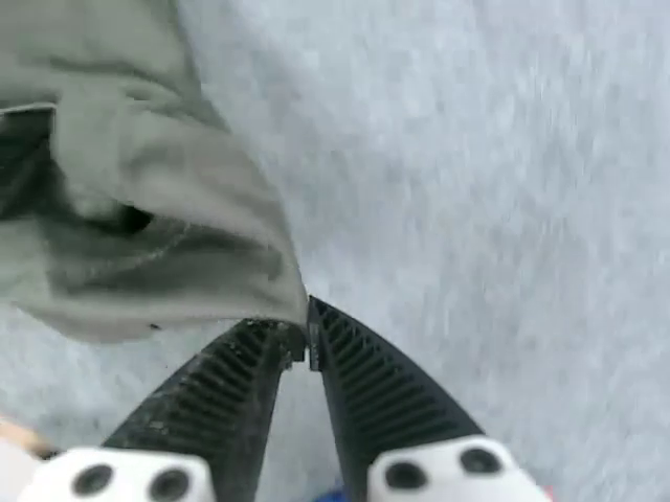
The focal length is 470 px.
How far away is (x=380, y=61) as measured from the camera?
27.1 cm

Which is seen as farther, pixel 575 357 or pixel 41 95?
pixel 575 357

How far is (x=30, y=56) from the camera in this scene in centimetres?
21.5

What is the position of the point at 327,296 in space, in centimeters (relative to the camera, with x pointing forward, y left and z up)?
(29.2, 0.1, -3.2)

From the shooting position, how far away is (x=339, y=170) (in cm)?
27.8

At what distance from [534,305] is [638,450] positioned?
0.552 ft

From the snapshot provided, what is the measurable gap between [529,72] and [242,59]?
0.173 meters

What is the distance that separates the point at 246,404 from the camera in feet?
0.313

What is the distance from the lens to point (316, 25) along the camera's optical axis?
260 mm

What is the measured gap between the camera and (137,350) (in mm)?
273

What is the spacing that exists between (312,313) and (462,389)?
0.761 feet

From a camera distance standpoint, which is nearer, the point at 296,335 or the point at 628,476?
the point at 296,335

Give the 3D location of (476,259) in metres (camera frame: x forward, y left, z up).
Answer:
(0.311, -0.097, -0.010)

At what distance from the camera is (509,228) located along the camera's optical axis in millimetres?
311

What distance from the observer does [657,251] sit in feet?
1.120

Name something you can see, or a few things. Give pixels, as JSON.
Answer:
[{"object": "olive-grey shirt", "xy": [137, 231]}]

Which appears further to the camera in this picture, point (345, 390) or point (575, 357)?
point (575, 357)

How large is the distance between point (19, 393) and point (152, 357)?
7.3cm
